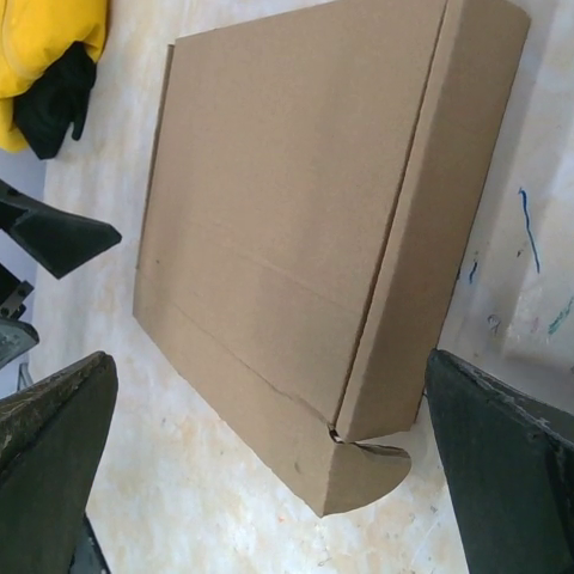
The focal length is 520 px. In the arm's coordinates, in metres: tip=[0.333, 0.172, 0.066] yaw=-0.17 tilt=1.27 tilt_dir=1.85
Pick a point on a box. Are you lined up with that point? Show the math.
Box: pixel (335, 101)
Spot straight below the gripper: (326, 363)
Error right in the image ≈ 0.010 m
Error up in the image ≈ 0.082 m
Image right, in the arm's axes = (cos(yaw), sin(yaw)) = (cos(-0.17), sin(-0.17)) = (0.986, -0.169)
Image up, in the arm's axes = (-sin(yaw), cos(yaw)) = (0.169, 0.986)
Move = error right × image right + error up × image up = 0.010 × (0.986, -0.169) + 0.082 × (0.169, 0.986) = (0.024, 0.079) m
Target = tip + move = (0.333, 0.172) + (0.024, 0.079) = (0.357, 0.251) m
Length of the move = √(0.024² + 0.079²) = 0.083 m
Lined up (within 0.02 m)? 0.083 ≥ 0.02, so no
